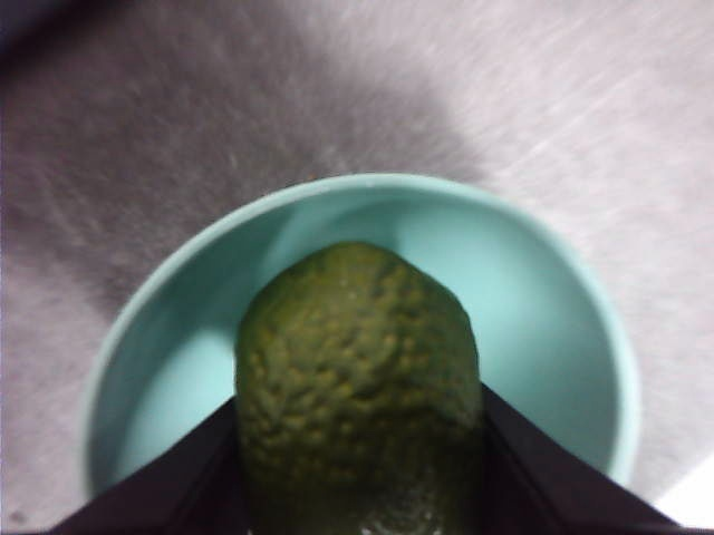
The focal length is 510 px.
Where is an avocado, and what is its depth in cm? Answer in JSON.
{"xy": [360, 407], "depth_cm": 7.7}
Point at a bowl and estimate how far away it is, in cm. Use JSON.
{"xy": [553, 348], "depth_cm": 14.3}
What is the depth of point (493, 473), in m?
0.091
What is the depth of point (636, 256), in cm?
17.7
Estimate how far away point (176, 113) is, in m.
0.144
